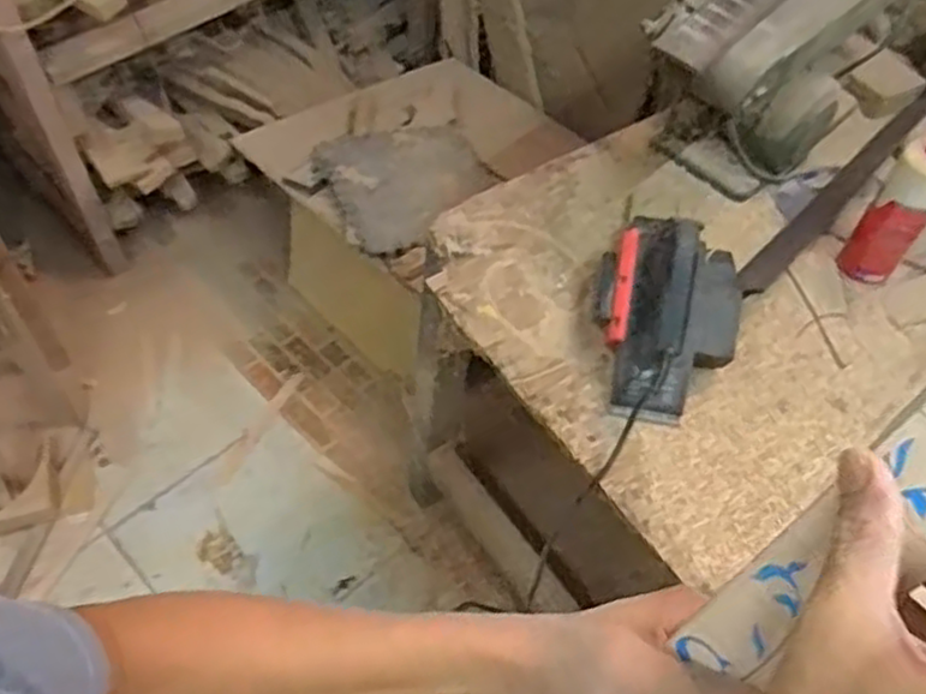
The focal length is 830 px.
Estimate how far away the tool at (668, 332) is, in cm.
86.8
